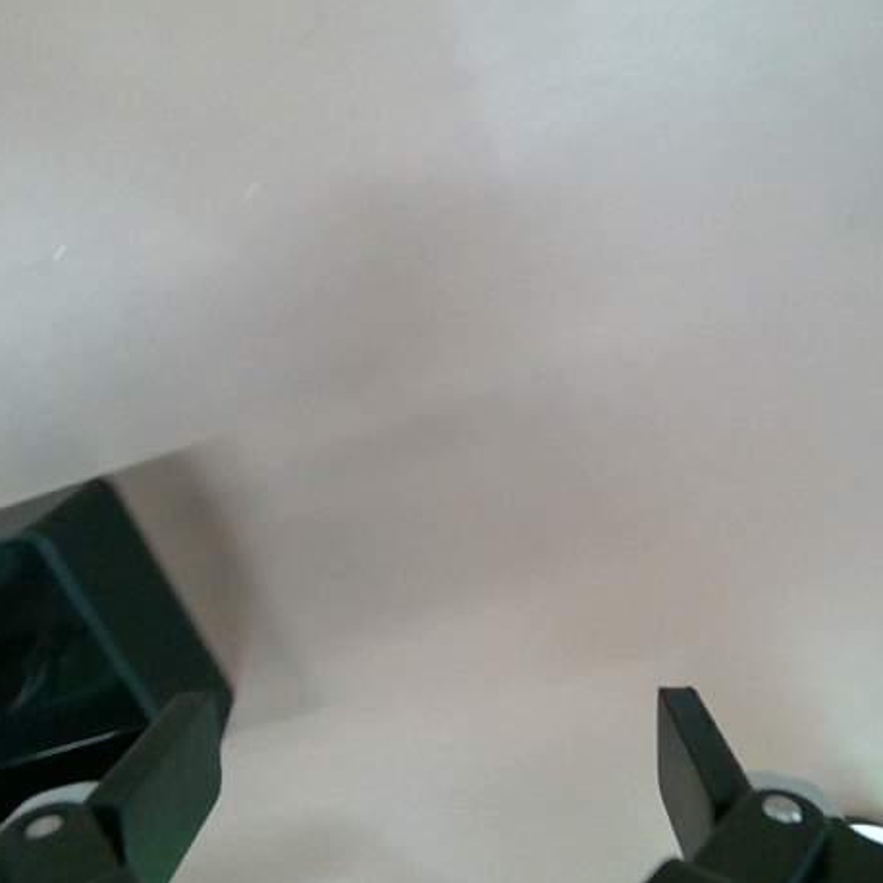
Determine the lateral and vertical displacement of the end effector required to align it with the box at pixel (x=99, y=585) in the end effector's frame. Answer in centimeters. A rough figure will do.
Left 24 centimeters / down 8 centimeters.
